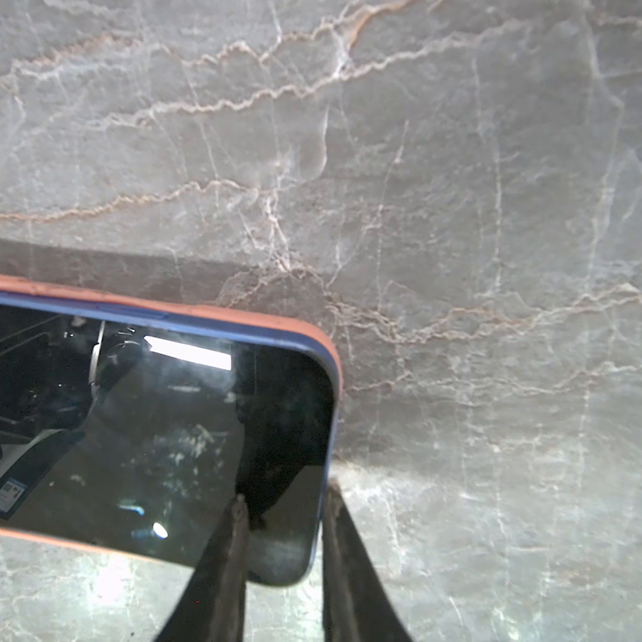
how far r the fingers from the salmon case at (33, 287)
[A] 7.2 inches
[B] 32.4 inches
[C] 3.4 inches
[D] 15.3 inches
C
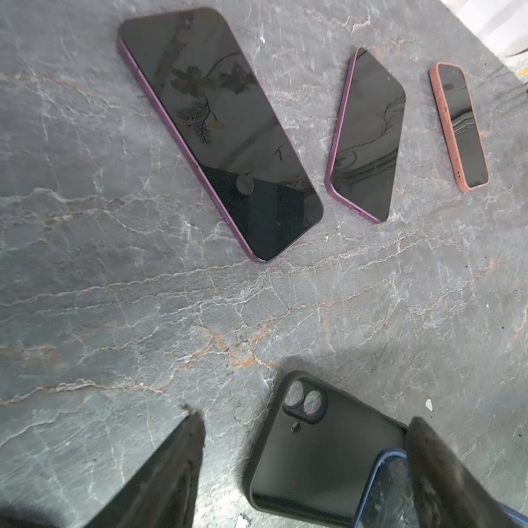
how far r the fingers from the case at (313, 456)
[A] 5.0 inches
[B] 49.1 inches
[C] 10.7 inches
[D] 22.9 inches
A
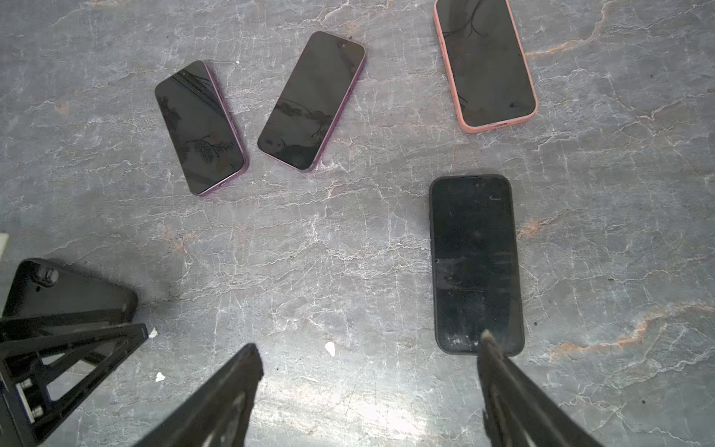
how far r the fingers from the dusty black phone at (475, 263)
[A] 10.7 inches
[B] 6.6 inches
B
